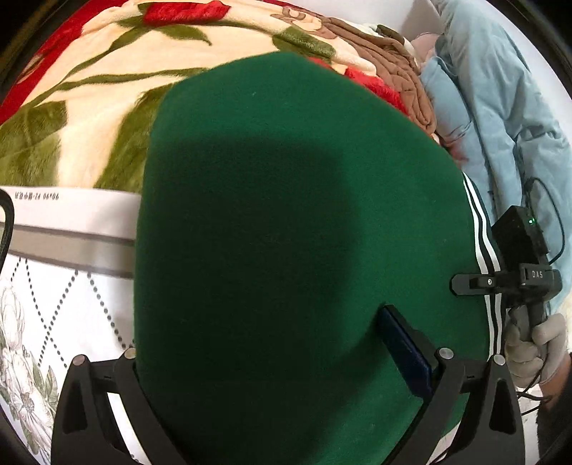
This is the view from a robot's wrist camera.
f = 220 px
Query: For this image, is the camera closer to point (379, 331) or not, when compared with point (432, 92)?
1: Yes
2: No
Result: 1
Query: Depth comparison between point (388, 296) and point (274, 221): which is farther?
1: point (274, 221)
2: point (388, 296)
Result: 2
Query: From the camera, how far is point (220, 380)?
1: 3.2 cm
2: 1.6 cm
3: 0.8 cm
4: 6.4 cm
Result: 4
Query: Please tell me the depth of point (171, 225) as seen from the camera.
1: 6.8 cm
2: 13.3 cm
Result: 1
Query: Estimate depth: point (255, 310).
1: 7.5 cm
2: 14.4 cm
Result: 1
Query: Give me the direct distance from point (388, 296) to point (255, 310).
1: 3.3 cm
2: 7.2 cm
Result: 2
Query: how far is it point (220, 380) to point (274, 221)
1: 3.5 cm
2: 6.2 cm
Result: 2
